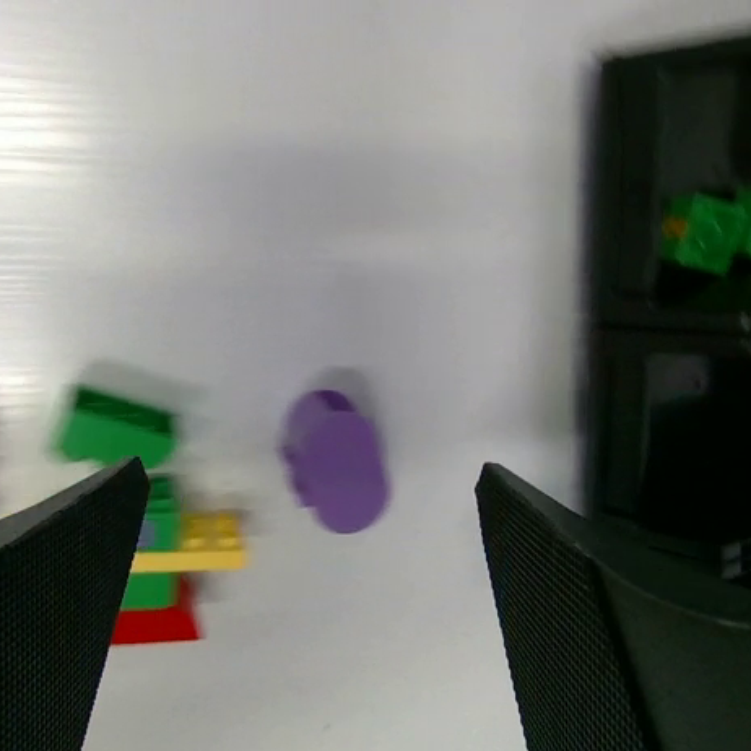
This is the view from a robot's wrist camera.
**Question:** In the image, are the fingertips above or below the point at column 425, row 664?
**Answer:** Above.

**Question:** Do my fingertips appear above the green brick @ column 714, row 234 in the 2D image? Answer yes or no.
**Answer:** No.

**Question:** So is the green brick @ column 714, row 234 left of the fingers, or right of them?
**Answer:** right

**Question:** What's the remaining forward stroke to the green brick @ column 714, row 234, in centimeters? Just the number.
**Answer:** 19

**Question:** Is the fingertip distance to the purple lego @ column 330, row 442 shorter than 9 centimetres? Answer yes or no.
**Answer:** No.

